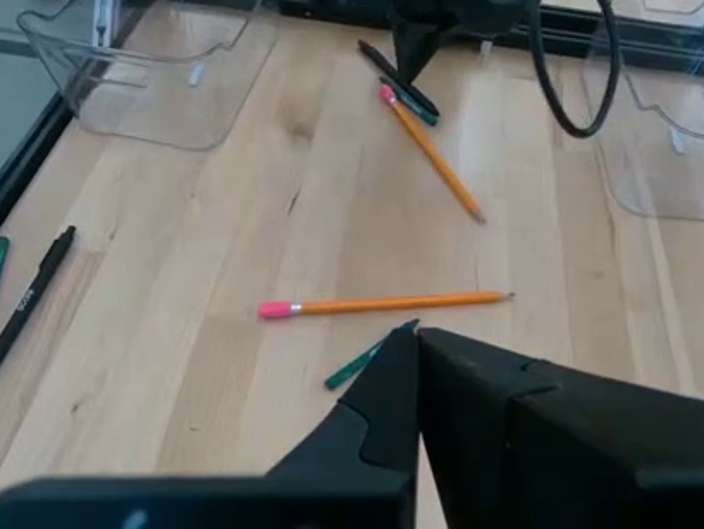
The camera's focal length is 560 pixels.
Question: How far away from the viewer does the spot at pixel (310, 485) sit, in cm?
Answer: The camera is 3.5 cm from the spot at pixel (310, 485).

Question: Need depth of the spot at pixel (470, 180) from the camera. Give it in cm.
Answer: I'd estimate 52.9 cm.

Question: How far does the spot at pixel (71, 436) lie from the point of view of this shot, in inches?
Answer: Around 14.7 in.

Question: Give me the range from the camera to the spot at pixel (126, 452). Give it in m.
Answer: That's 0.369 m.

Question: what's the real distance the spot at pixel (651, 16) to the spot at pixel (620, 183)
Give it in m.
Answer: Straight line: 0.326 m.

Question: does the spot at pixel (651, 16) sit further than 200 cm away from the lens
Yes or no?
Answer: no

